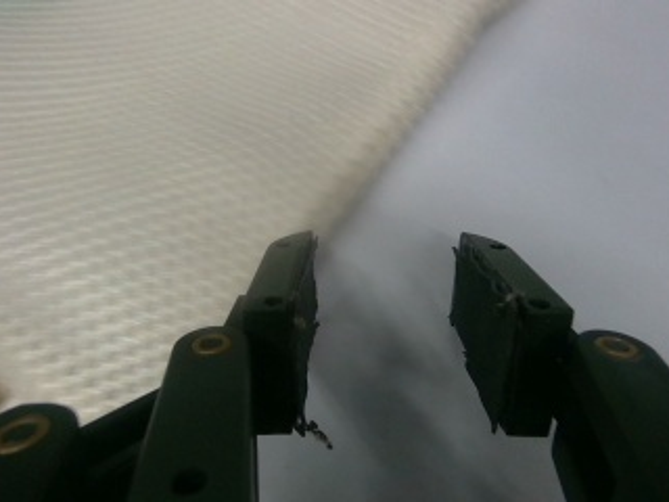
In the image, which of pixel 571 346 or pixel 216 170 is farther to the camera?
pixel 216 170

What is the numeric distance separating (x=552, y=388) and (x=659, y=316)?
2.97 inches

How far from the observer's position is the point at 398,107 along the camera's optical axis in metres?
0.15

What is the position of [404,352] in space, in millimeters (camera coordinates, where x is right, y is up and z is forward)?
(19, -27, 120)

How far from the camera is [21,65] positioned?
15.3 centimetres

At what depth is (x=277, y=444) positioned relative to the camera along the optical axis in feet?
0.36

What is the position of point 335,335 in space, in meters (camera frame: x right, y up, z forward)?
(0.000, -0.023, 0.122)

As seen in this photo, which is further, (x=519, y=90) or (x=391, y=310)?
(x=519, y=90)

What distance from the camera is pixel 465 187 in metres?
0.14

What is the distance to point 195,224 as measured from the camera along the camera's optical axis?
0.13 meters

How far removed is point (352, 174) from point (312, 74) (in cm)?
4.1

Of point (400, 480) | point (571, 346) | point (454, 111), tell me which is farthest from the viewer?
point (454, 111)

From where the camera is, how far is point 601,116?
0.15 metres

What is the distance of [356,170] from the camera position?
0.14 metres

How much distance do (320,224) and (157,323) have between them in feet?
0.17

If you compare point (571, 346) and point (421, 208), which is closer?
point (571, 346)

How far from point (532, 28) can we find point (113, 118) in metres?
0.15

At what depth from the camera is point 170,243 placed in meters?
0.13

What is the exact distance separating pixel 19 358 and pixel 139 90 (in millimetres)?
89

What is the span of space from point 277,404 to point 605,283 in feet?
0.34

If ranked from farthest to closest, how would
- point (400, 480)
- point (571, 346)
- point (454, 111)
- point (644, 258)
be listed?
1. point (454, 111)
2. point (644, 258)
3. point (400, 480)
4. point (571, 346)

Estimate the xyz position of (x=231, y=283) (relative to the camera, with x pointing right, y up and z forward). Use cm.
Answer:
(-2.7, -0.9, 12.1)

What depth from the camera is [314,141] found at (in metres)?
0.14
